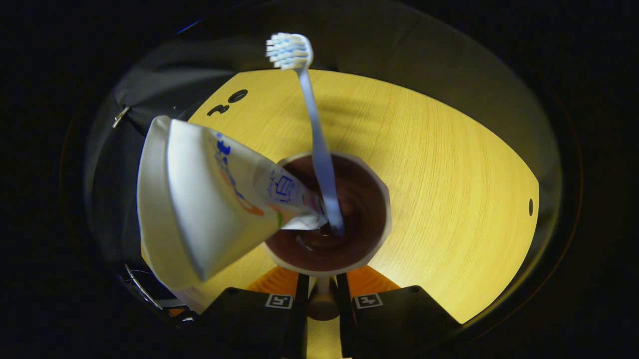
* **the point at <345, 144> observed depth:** 9 inches
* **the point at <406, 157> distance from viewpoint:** 8 inches
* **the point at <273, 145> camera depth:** 9 inches
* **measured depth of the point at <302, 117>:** 10 inches
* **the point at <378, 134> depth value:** 9 inches
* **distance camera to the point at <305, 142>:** 9 inches
